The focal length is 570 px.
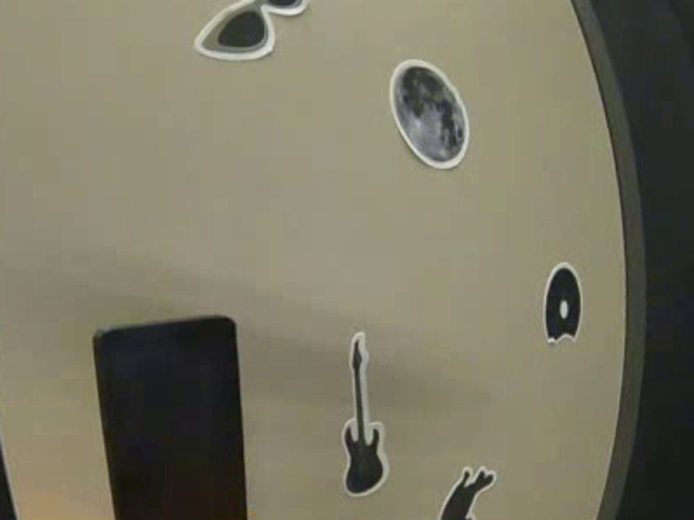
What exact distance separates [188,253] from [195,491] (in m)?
0.066

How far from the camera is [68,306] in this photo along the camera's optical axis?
11.6 centimetres

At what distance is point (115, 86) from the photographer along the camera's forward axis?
12.5 cm

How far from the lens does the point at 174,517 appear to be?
115mm

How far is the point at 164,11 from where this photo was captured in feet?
0.433

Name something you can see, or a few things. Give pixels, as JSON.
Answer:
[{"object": "grey shoe cabinet door", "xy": [277, 230]}]

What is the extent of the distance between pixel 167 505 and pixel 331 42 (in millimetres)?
150

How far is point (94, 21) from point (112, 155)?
0.138ft

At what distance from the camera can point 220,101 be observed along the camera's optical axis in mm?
140

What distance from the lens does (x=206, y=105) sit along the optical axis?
13.7 cm

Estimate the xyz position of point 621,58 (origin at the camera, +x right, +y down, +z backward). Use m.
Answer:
(0.483, -0.382, -0.820)

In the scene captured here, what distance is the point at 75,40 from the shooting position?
119mm

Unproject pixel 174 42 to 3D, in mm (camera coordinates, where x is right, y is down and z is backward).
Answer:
(-41, -66, -133)

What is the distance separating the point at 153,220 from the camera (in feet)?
0.424
